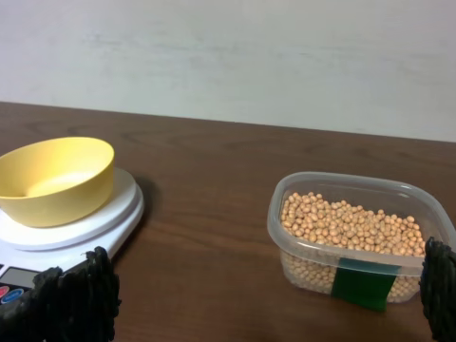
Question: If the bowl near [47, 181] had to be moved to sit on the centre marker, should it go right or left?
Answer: Right.

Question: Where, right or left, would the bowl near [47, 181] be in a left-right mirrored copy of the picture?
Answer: Right.

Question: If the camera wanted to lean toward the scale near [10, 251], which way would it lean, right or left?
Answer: Left.

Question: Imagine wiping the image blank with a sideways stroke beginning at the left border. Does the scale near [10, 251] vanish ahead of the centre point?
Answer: Yes.

